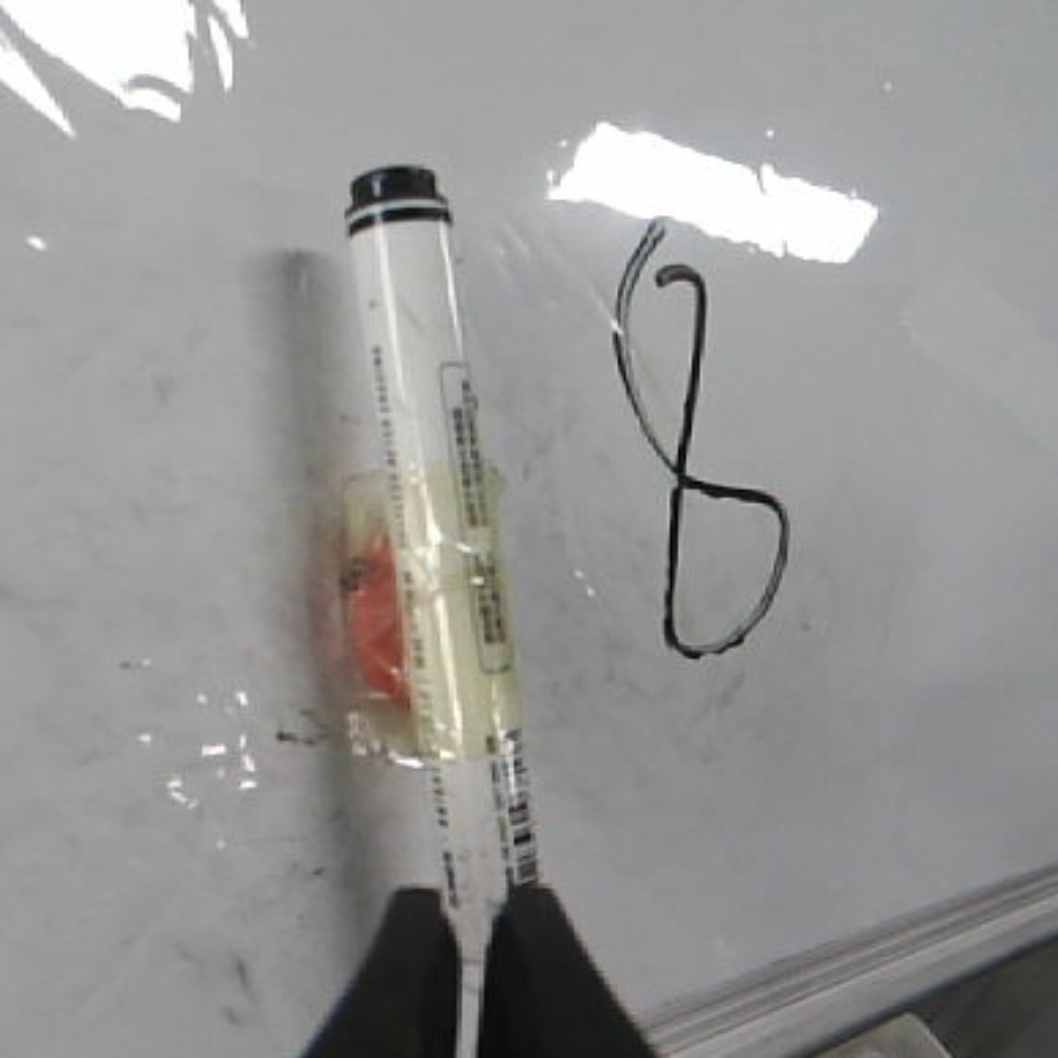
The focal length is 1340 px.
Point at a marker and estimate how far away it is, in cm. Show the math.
Location: (463, 676)
Opposite edges: (397, 567), (497, 554)
Apparent size = sqrt((497 - 397)**2 + (567 - 554)**2) = 101 px
Real size ~ 1.5 cm
Depth = focal length * real size / apparent size = 1340 * 1.5 / 101 = 19.9 cm
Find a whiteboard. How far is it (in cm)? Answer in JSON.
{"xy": [1, 867], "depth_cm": 17.0}
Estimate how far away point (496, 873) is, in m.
0.20
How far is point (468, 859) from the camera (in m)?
0.20
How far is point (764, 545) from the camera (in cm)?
29.5
